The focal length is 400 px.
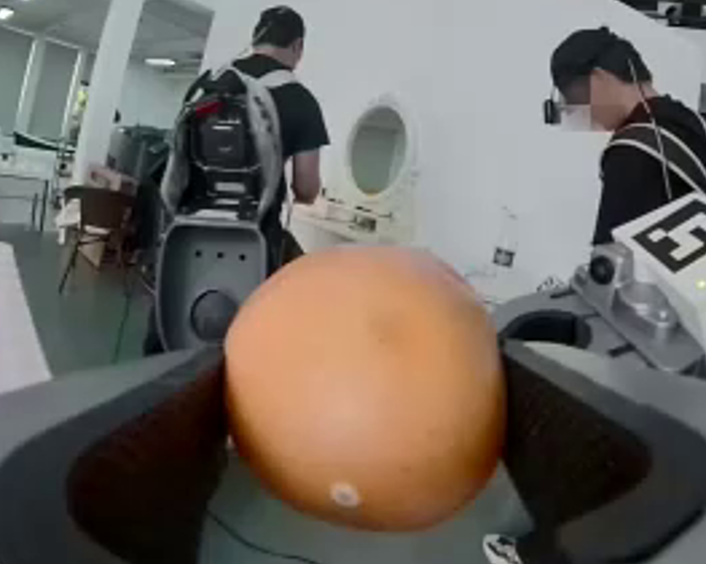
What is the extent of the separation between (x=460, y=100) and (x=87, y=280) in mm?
2739

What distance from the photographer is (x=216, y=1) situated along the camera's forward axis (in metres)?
3.316

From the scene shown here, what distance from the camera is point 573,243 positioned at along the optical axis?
1968mm

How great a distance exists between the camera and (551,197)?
1987mm

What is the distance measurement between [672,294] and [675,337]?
0.023 meters

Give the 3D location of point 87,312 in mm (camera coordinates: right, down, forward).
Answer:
(-1538, 254, 2217)

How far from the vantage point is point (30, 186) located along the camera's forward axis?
313.7cm

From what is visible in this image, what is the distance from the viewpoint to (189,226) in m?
1.161

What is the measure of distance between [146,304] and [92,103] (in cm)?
192.1

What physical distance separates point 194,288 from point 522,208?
1.681m

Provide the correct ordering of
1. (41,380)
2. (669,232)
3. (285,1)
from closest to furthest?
(669,232)
(41,380)
(285,1)

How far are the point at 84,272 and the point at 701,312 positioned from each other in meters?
3.262

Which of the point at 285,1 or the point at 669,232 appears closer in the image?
the point at 669,232

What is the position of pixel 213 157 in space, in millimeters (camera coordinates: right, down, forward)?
(-423, -356, 1135)

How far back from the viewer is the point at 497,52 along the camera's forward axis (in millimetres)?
1981

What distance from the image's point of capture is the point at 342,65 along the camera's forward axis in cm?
255.8

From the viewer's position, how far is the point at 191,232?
3.849 feet

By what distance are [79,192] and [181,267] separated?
61.30 inches

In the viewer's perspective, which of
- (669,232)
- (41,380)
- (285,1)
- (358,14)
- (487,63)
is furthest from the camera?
(285,1)

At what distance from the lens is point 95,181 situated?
284.8 centimetres

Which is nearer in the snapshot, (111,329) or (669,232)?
(669,232)

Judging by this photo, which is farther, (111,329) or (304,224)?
(304,224)

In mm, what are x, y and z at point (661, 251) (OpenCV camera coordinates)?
(174, -7, 199)
